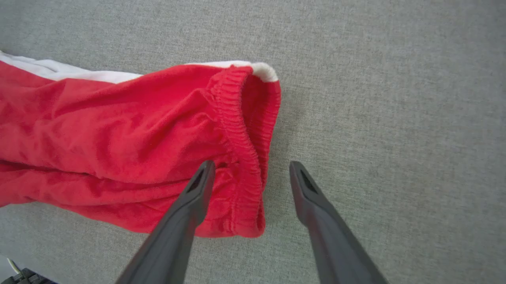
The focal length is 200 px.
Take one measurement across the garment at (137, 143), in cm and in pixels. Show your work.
Actual span ≈ 11.0 cm
Edges: (135, 231), (140, 75)
Span in the image = √((140 − 135)² + (231 − 75)²) = 156 px
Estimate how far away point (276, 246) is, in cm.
13.8
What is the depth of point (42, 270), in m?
0.17
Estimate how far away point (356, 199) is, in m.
0.14
